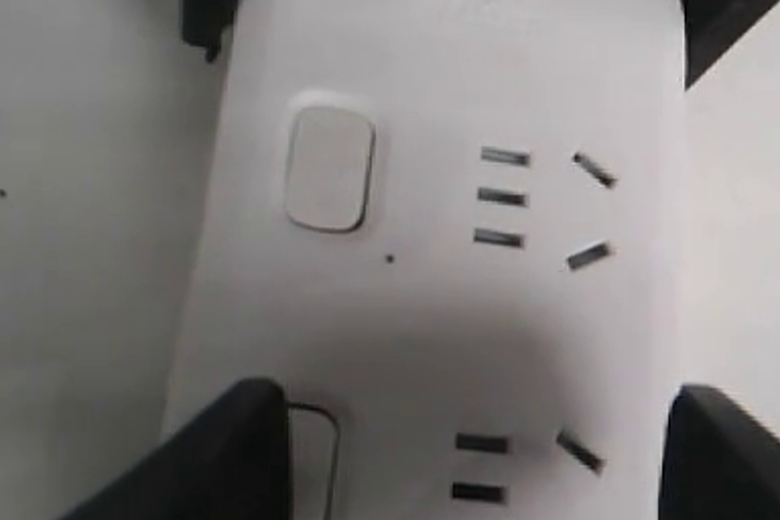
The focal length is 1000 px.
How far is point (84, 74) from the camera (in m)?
0.161
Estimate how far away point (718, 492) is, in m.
0.098
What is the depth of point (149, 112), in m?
0.162
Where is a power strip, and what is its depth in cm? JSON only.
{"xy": [439, 254], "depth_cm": 14.3}
